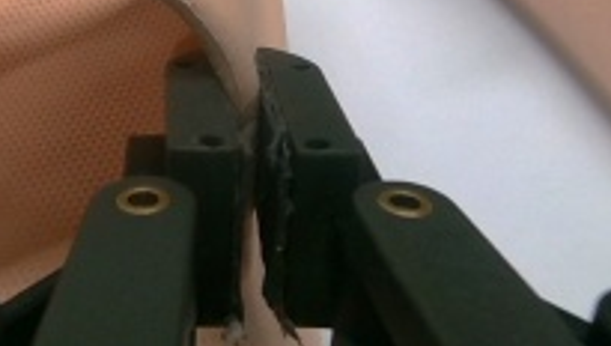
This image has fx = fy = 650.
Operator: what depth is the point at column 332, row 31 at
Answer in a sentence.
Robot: The point at column 332, row 31 has a depth from the camera of 22.4 cm.
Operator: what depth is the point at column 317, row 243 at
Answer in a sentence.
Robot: The point at column 317, row 243 has a depth from the camera of 8.6 cm.
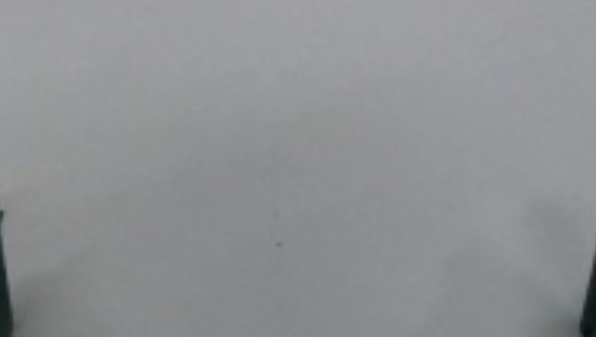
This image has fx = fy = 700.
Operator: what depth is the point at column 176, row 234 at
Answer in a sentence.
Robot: The point at column 176, row 234 has a depth from the camera of 10.8 cm.
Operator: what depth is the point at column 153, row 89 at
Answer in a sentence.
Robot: The point at column 153, row 89 has a depth from the camera of 12.8 cm.
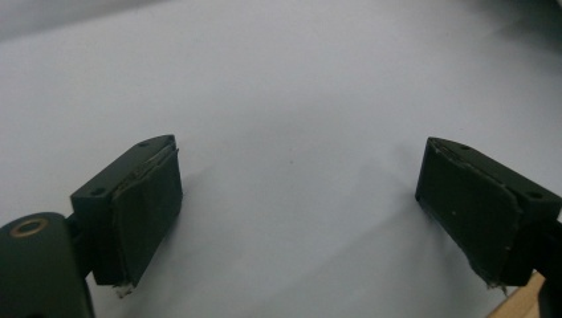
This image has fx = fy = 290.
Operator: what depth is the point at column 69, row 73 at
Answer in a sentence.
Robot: The point at column 69, row 73 has a depth from the camera of 13.4 cm.
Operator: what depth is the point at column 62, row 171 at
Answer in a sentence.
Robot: The point at column 62, row 171 has a depth from the camera of 10.5 cm.
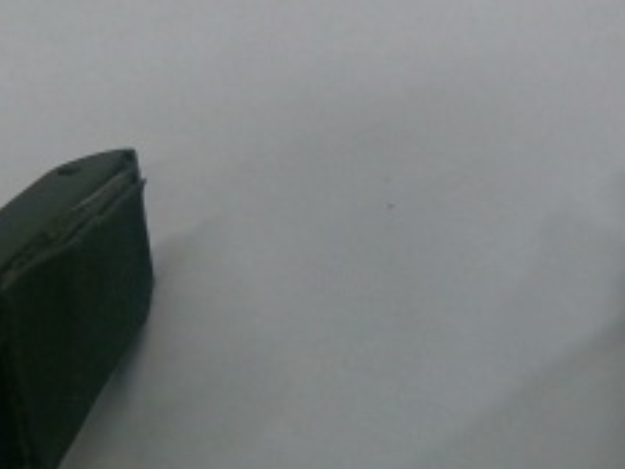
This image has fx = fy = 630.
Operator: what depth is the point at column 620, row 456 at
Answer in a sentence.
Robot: The point at column 620, row 456 has a depth from the camera of 8.6 cm.
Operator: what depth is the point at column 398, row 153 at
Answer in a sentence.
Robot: The point at column 398, row 153 has a depth from the camera of 11.4 cm.
